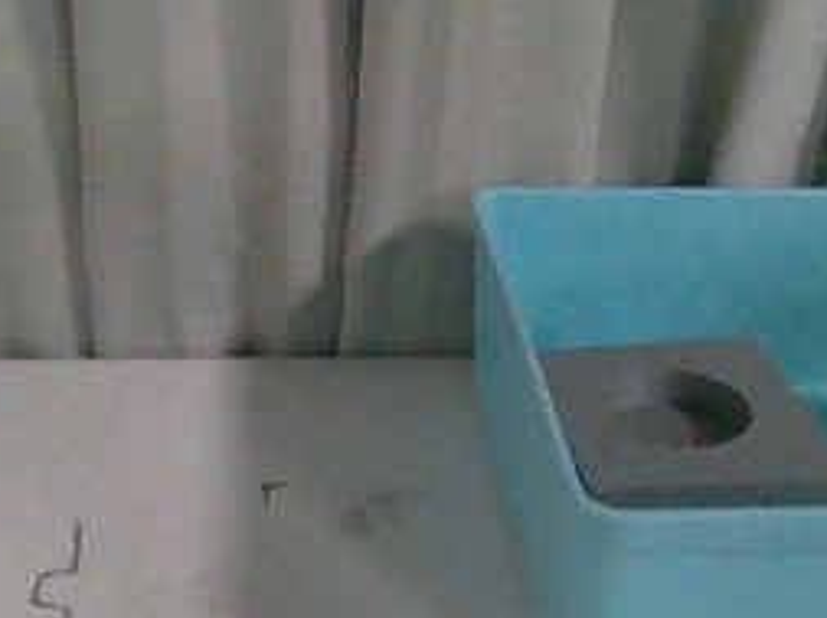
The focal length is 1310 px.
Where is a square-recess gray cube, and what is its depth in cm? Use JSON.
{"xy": [665, 423], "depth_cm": 47.7}
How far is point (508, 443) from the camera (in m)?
0.511
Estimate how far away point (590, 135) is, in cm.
58.3
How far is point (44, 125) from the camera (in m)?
0.575
